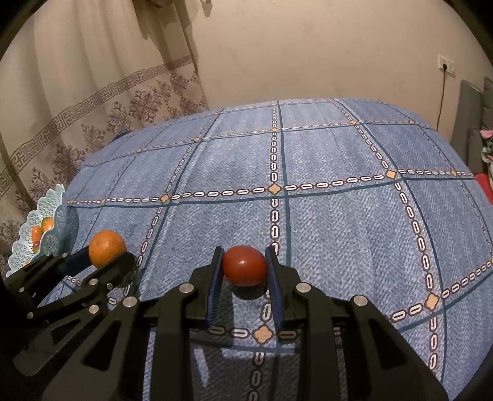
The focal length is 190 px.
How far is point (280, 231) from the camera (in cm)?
15.1
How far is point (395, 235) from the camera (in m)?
0.116
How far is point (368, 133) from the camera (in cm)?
21.1
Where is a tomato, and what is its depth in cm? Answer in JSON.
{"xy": [244, 265], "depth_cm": 10.1}
